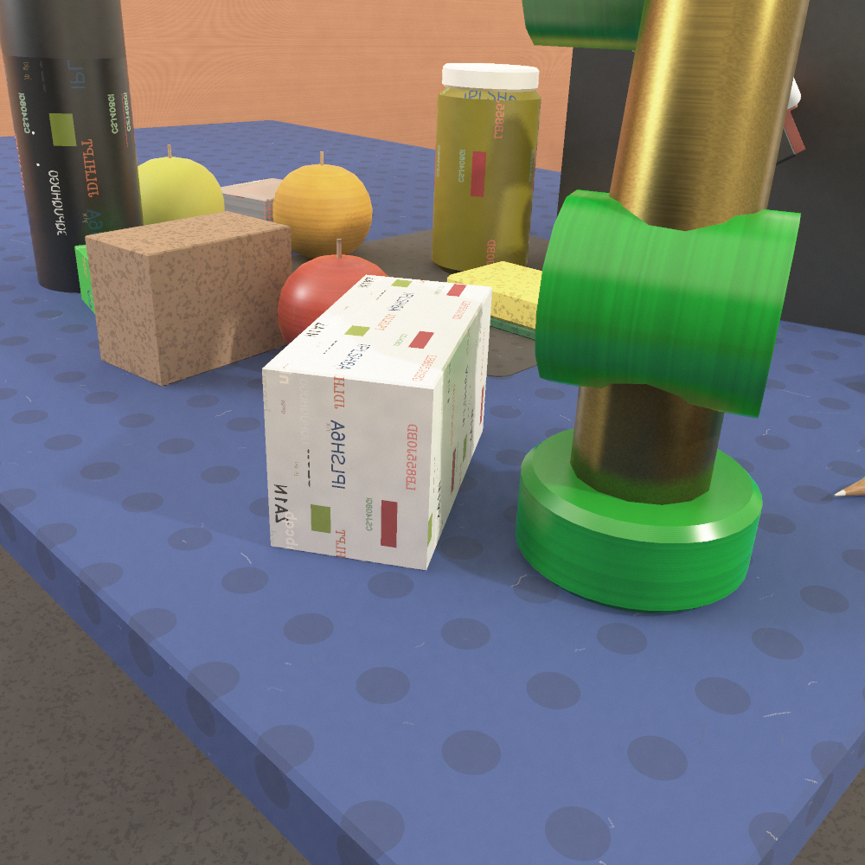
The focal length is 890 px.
Out of the jar at column 484, row 165 and the box at column 376, row 419, the one further from the camera is the jar.
Out of point column 848, row 58 and point column 256, row 432, the one further from the camera is point column 848, row 58.
Out of point column 178, row 300 and point column 861, row 207, the one further from the camera is point column 861, row 207.
Out of point column 702, row 605 and point column 854, row 362, the one further from the camera is point column 854, row 362.
The z-distance from the camera to point column 42, row 71 is 0.552 metres.
The actual distance between the box at column 376, row 419 and the jar at column 484, row 165 is close to 0.391 metres.
The segment joining point column 854, row 362 and point column 702, row 605 has a length of 0.307 metres.
